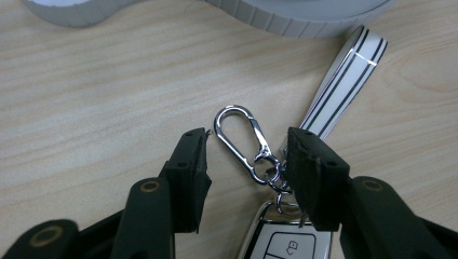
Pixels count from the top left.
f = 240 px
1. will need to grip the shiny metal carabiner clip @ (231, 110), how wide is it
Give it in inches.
0.7in, roughly.
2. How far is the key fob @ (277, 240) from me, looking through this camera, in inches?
Roughly 4.2in from the viewpoint.
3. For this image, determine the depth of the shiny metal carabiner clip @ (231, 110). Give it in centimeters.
It's about 12.6cm away.
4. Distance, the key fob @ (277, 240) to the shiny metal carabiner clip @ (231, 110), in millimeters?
Somewhere around 67mm.
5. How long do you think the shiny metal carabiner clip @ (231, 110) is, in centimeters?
It's 4.6cm long.
